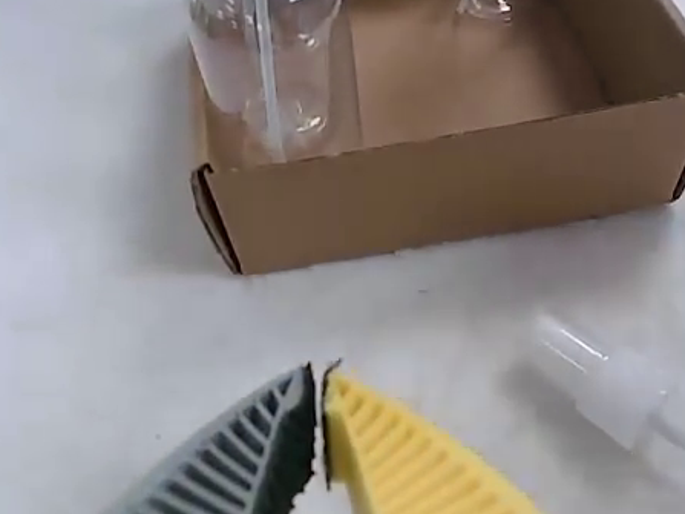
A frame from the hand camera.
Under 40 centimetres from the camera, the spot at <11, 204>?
Yep
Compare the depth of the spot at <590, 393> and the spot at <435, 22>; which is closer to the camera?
spot at <590, 393>
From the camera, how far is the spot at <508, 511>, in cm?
9.6
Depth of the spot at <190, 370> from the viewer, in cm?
23.4
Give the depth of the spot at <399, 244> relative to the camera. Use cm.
24.4
